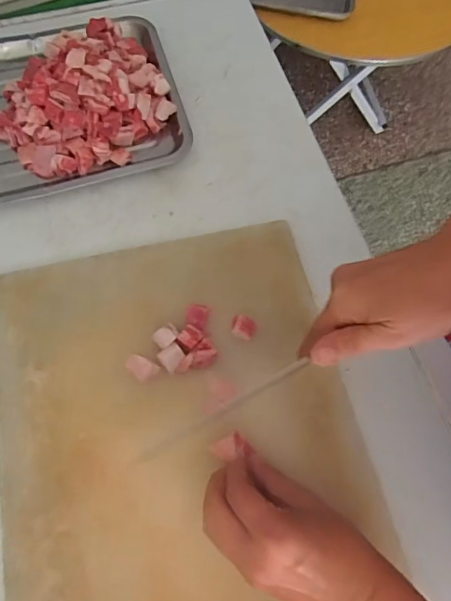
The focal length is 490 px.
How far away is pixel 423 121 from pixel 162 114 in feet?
4.542

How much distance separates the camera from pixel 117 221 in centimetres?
55.0

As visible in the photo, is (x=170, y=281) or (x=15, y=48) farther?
(x=15, y=48)

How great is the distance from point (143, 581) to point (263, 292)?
27.9cm

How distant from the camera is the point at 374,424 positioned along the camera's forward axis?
49.7cm

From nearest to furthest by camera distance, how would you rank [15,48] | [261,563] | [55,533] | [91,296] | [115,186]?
[261,563] → [55,533] → [91,296] → [115,186] → [15,48]

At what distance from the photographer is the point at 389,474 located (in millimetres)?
486

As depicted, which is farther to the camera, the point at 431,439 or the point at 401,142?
the point at 401,142

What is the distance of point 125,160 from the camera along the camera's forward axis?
1.847 feet

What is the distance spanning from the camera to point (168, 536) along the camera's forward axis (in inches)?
17.31

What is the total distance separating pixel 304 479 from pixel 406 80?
1.616 meters

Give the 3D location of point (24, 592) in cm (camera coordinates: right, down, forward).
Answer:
(-16.8, 23.8, 41.6)

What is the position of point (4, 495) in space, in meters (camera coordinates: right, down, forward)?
(-0.198, 0.171, 0.439)

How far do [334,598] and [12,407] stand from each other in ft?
1.017

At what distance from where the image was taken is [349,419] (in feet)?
1.631

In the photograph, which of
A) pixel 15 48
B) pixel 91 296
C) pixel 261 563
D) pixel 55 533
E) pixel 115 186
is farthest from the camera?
pixel 15 48

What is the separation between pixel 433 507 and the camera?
476 mm

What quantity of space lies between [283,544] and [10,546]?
0.781 ft

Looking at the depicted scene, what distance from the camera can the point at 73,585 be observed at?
41.9 centimetres

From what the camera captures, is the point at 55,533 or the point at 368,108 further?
the point at 368,108

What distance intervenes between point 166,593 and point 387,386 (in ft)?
0.888

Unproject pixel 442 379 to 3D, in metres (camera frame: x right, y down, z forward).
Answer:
(0.206, 0.073, 0.502)

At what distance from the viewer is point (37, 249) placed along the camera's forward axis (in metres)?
0.528
